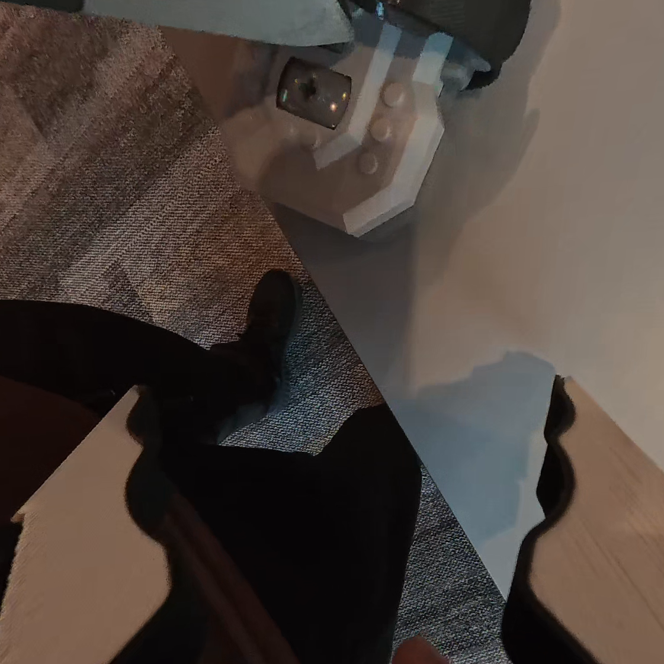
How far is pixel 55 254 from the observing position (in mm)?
1234

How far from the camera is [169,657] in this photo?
0.201ft

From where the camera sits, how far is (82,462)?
0.313 ft

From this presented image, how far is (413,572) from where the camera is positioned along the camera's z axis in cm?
92.9

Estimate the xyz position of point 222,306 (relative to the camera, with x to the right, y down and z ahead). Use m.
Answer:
(-0.231, -0.030, 1.072)

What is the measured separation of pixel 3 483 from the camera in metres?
0.181

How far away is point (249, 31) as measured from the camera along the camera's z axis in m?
0.103

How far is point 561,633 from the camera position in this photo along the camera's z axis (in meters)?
0.057

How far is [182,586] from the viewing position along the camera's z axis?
0.218 ft

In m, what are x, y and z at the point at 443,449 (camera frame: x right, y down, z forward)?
(0.041, 0.045, 0.164)

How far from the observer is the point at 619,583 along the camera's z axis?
0.211ft
